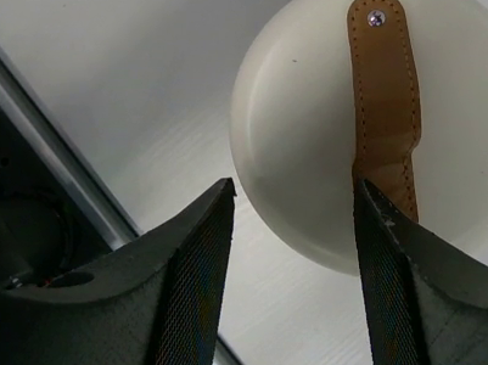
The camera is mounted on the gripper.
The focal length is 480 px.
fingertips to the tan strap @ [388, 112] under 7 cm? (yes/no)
yes
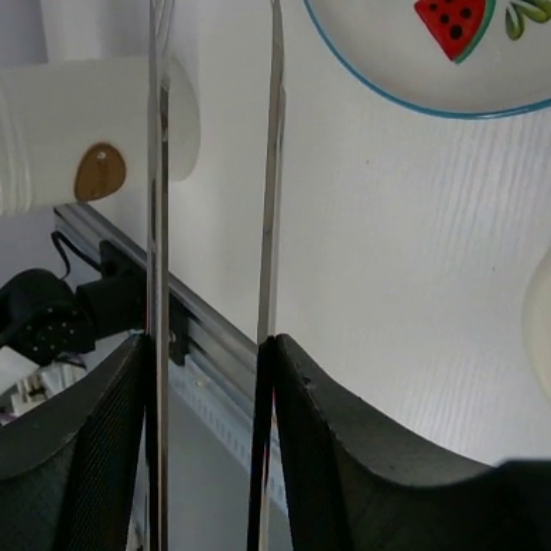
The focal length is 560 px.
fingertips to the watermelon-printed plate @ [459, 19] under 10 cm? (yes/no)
no
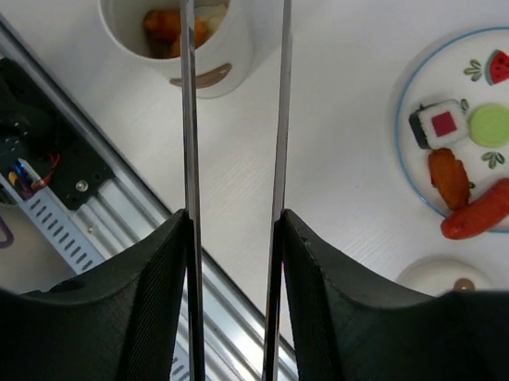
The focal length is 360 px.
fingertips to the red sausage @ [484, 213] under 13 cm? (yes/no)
no
